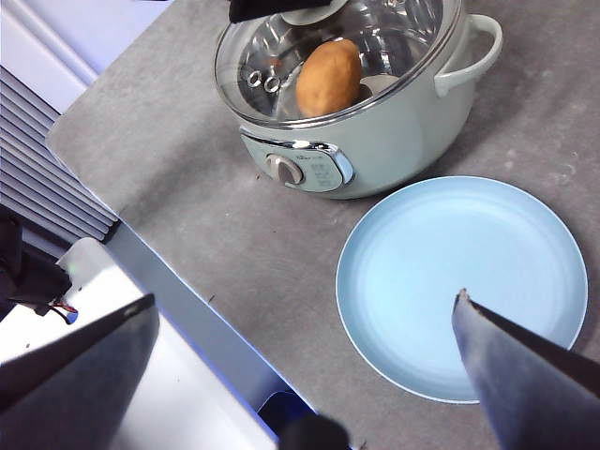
A string stretched from pixel (11,187) to pixel (17,120) would measure 21.9 centimeters.
Measured point to point, pixel (295,307) and pixel (96,57) are 124.4 centimeters apart.
A string stretched from pixel (181,369) to pixel (585,135) would measure 45.6 centimeters.
Of pixel (195,51) and pixel (585,135), the camera is farther from pixel (195,51).
The camera is separated from pixel (17,120) by 129.5 centimeters.
